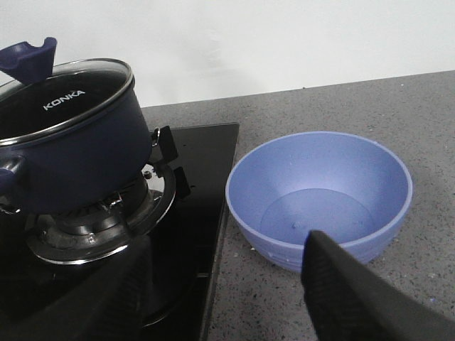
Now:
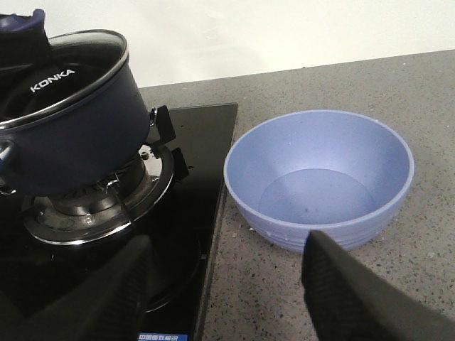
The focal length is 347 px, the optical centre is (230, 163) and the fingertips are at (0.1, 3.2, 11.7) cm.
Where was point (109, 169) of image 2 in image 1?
[113, 187]
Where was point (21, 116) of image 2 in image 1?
[32, 132]
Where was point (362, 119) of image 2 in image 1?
[361, 141]
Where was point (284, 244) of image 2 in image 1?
[285, 264]
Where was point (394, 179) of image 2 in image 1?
[393, 199]
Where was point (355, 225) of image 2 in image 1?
[356, 246]
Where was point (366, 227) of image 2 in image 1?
[366, 248]
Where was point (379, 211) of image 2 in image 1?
[379, 232]
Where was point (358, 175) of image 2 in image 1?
[358, 196]
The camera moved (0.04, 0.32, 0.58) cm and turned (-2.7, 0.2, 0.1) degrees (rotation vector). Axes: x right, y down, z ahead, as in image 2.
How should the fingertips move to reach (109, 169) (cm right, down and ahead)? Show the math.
Match in image 1: (113, 187)
Lens distortion: small
With the camera's turn undone = (113, 187) rotated by (2.7, -0.2, -0.1) degrees = (112, 171)
Shift in x = 112 − 109 = 3 px, too small to triangulate
Depth by eye ≈ 32.8 cm
Right of the camera = (x − centre x) × depth ÷ focal length = (109 − 230) × 32.8 ÷ 347 = -11.4 cm
Down from the camera = (y − centre y) × depth ÷ focal length = (169 − 163) × 32.8 ÷ 347 = 0.6 cm
Offset = (right, down, depth) − fingertips = (-11.4, 0.6, 32.8) − (0.1, 3.2, 11.7) = (-11.5, -2.6, 21.1) cm
If I closed now, would that point be between the fingertips? no
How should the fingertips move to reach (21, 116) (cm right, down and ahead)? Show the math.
Match in image 1: (32, 132)
Lens distortion: small
With the camera's turn undone = (32, 132) rotated by (2.7, -0.2, -0.1) degrees = (29, 116)
Shift in x = 29 − 21 = 8 px, too small to triangulate
Depth by eye ≈ 26.9 cm
Right of the camera ≈ -16.0 cm
Down from the camera ≈ -3.6 cm
Offset = (right, down, depth) − fingertips = (-16.0, -3.6, 26.9) − (0.1, 3.2, 11.7) = (-16.1, -6.8, 15.2) cm
If I closed now, would that point be between the fingertips? no
